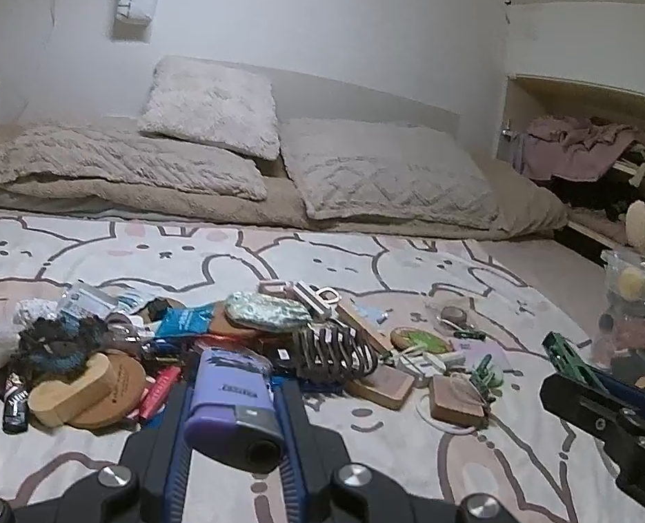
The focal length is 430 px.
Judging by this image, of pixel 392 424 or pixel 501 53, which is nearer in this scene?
pixel 392 424

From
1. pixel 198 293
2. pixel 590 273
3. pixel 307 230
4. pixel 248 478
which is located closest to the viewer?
pixel 248 478

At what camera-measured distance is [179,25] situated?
3.749 ft

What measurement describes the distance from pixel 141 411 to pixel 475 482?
13.00 inches

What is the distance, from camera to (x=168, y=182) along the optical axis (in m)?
0.920

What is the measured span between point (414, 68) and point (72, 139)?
48.09 inches

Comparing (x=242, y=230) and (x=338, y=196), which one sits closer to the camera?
(x=242, y=230)

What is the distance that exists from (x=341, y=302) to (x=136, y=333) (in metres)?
0.287

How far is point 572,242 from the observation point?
1407 millimetres

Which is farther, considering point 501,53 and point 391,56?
point 501,53

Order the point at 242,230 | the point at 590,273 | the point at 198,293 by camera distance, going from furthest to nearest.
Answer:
the point at 590,273
the point at 242,230
the point at 198,293

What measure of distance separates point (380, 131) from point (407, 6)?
0.562m

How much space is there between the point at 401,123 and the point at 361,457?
1365 millimetres

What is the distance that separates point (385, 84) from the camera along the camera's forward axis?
146.1 cm

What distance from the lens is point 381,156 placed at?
3.943 ft

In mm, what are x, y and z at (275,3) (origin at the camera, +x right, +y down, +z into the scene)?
(-110, -856, 1218)

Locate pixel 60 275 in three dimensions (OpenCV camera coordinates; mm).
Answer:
(-403, 17, 568)

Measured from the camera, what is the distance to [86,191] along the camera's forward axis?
32.22 inches

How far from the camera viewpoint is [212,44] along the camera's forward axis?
120.5 centimetres

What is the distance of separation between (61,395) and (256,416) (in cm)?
31.2

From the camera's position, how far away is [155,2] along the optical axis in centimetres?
102.2

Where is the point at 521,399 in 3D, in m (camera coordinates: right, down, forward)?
(0.275, 0.174, 0.505)

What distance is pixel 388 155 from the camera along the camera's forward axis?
1.218 meters
